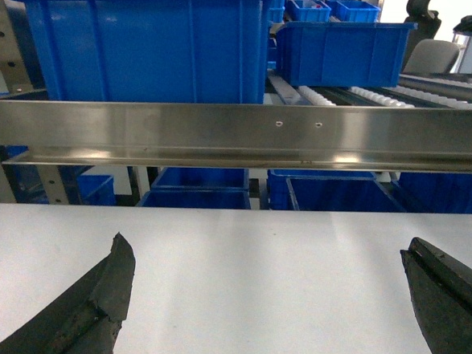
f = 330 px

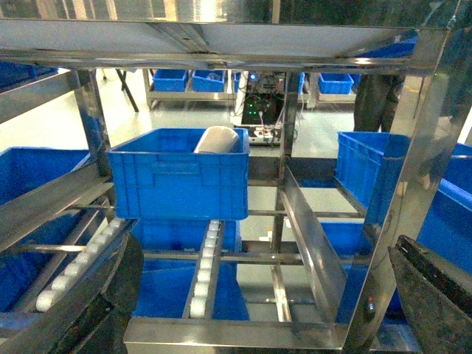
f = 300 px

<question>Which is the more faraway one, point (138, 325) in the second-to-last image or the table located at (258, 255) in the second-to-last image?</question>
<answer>The table located at (258, 255) in the second-to-last image.</answer>
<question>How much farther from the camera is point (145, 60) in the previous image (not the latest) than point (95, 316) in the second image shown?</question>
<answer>0.383 m.</answer>
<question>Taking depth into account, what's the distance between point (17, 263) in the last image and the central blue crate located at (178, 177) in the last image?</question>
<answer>Roughly 0.498 m.</answer>
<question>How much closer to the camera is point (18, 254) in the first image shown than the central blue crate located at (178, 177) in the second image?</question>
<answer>0.187 m.</answer>
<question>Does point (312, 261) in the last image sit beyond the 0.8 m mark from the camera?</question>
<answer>No.</answer>
